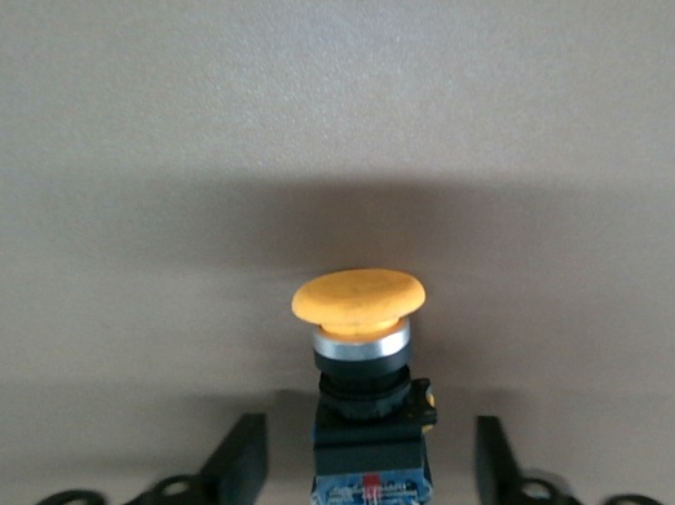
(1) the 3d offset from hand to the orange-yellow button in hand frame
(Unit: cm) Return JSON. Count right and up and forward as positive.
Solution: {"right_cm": -0.4, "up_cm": 4.9, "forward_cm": -1.6}
